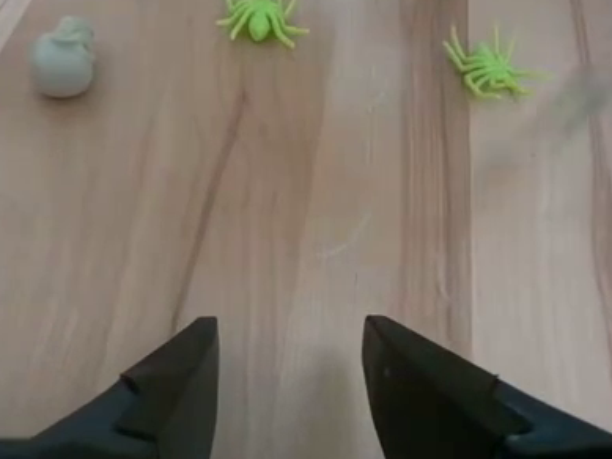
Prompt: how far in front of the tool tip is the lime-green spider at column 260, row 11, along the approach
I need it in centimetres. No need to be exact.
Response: 8 cm

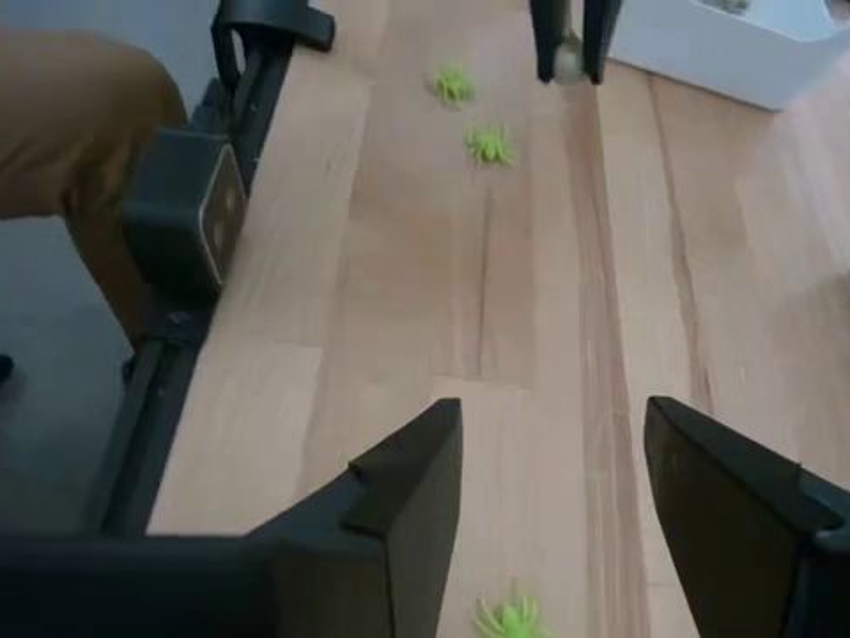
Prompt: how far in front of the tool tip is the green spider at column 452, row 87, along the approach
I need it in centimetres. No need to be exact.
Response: 27 cm

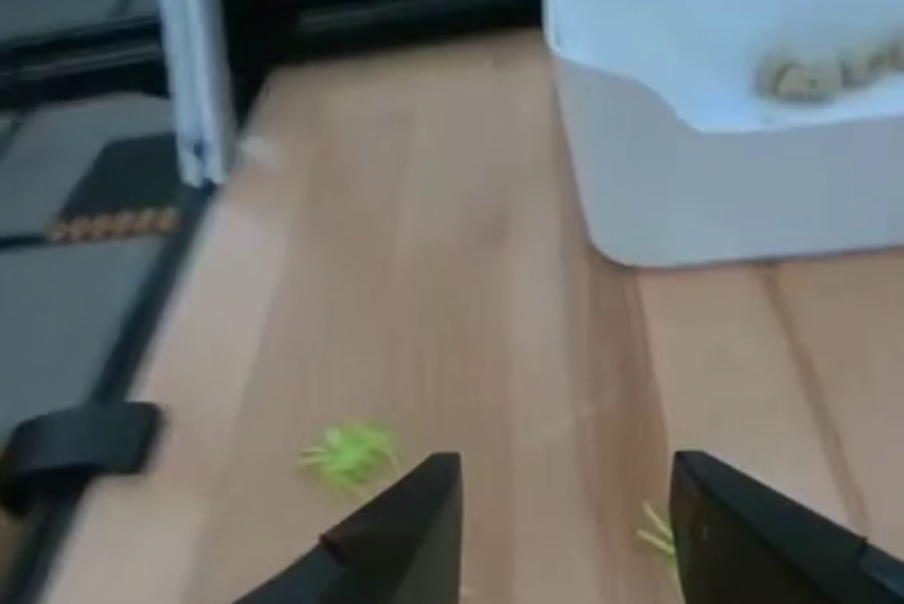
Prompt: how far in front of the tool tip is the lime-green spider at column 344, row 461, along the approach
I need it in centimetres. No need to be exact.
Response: 11 cm

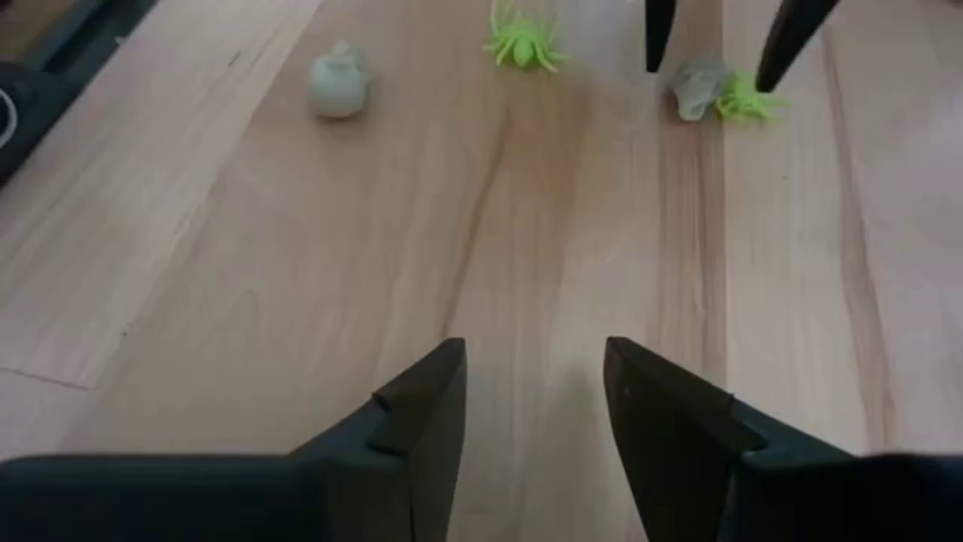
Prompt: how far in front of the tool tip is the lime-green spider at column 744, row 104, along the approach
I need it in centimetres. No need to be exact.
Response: 8 cm

